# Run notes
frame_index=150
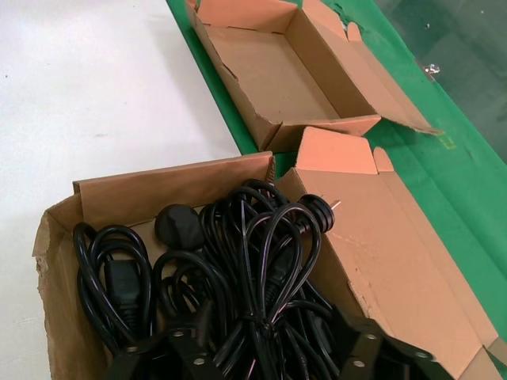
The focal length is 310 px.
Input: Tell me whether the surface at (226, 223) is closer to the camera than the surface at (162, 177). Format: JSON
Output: {"result": false}
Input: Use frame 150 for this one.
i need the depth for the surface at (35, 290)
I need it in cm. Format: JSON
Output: {"result_cm": 21.4}
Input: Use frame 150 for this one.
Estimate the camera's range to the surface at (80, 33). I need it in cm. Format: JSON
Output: {"result_cm": 35.9}
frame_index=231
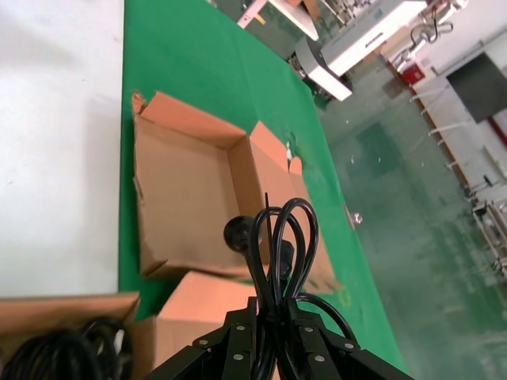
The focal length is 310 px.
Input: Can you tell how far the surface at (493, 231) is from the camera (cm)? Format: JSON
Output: {"result_cm": 537.4}
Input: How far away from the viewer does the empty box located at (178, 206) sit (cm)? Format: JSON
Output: {"result_cm": 42.6}
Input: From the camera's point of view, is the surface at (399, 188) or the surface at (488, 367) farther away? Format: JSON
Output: {"result": "surface at (399, 188)"}
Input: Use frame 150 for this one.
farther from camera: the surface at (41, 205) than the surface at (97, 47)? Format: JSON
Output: {"result": false}
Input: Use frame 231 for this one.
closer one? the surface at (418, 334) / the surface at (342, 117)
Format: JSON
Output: {"result": "surface at (418, 334)"}
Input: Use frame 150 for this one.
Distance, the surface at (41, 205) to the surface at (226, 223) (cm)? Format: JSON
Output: {"result_cm": 14.9}
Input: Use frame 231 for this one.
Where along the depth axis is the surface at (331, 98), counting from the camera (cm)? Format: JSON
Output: {"result_cm": 339.2}
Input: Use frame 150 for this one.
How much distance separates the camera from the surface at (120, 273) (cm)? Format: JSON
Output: {"result_cm": 22.6}
